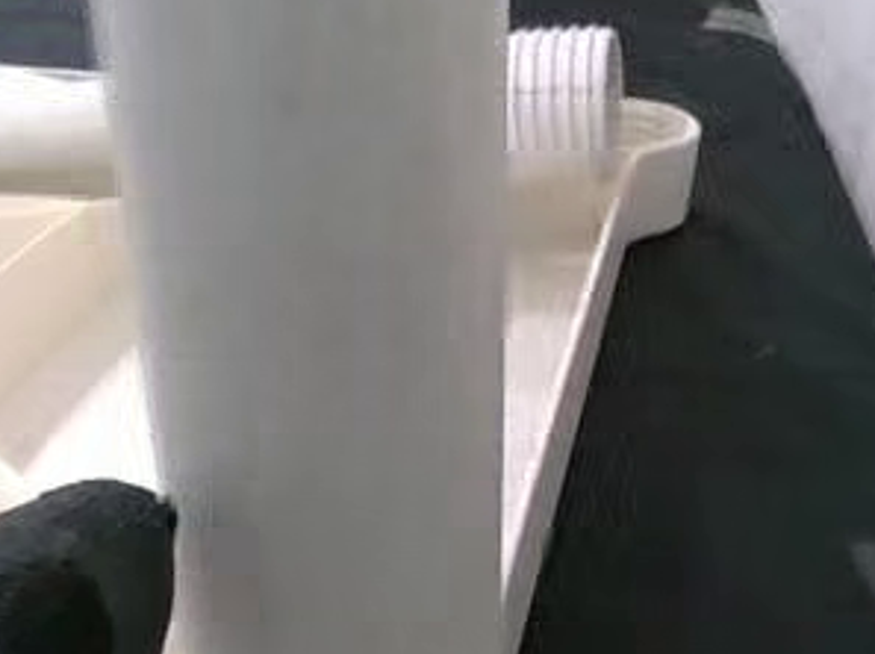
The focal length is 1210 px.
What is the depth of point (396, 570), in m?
0.103
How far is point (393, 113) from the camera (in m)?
0.087
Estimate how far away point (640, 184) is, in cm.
43.8
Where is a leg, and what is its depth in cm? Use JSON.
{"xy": [316, 269], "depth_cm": 9.0}
